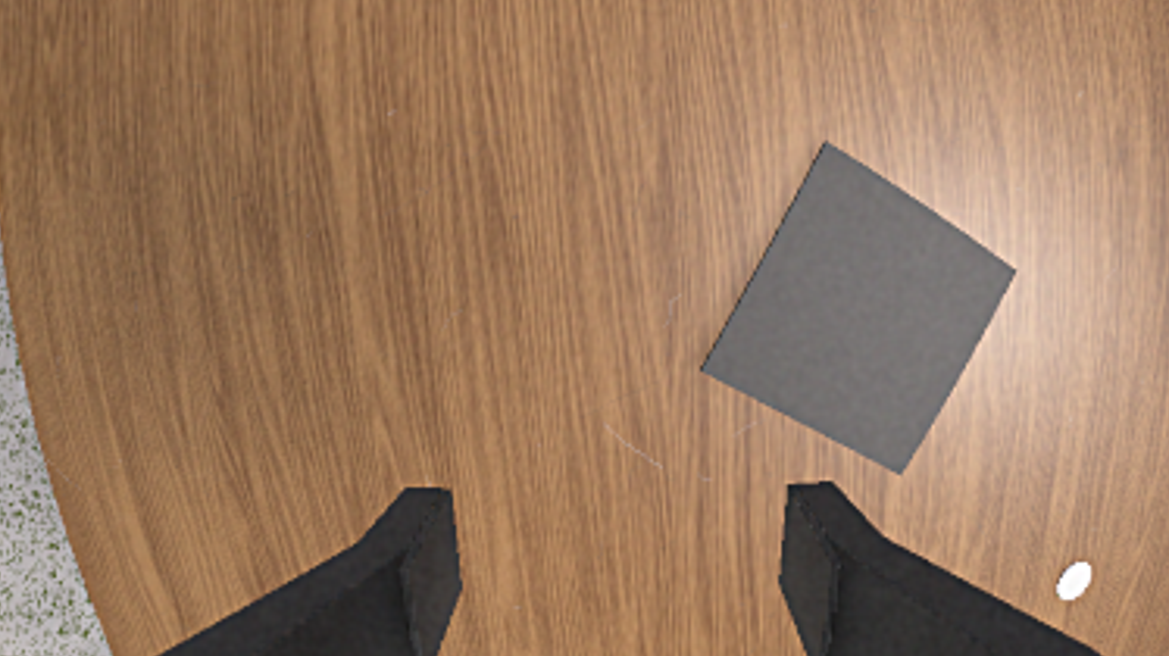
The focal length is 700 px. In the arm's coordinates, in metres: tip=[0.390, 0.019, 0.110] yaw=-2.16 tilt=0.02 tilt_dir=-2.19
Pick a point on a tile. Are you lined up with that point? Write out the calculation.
Tile: at (861, 313)
Spot straight below the gripper: (609, 356)
Offset right in the image ≈ 0.107 m
Offset up in the image ≈ 0.018 m
Image right, in the arm's axes = (cos(yaw), sin(yaw)) = (cos(-2.16), sin(-2.16)) = (-0.556, -0.831)
Image up, in the arm's axes = (-sin(yaw), cos(yaw)) = (0.831, -0.556)
Move = offset right · image right + offset up · image up = 0.107 · (-0.556, -0.831) + 0.018 · (0.831, -0.556) = (-0.045, -0.099) m
New position = tip + move = (0.390, 0.019) + (-0.045, -0.099) = (0.345, -0.080) m
Distance to move = √((-0.045)² + (-0.099)²) = 0.109 m
Lined up (within 0.02 m)? 0.109 ≥ 0.02, so no
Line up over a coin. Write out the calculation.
Coin: at (1073, 579)
Spot straight below the gripper: (609, 356)
Offset right in the image ≈ 0.260 m
Offset up in the image ≈ -0.132 m
Image right, in the arm's axes = (cos(yaw), sin(yaw)) = (cos(-2.16), sin(-2.16)) = (-0.556, -0.831)
Image up, in the arm's axes = (-sin(yaw), cos(yaw)) = (0.831, -0.556)
Move = offset right · image right + offset up · image up = 0.260 · (-0.556, -0.831) + (-0.132) · (0.831, -0.556) = (-0.254, -0.143) m
New position = tip + move = (0.390, 0.019) + (-0.254, -0.143) = (0.136, -0.124) m
Distance to move = √((-0.254)² + (-0.143)²) = 0.291 m
Already lined up (within 0.02 m)? 0.291 ≥ 0.02, so no
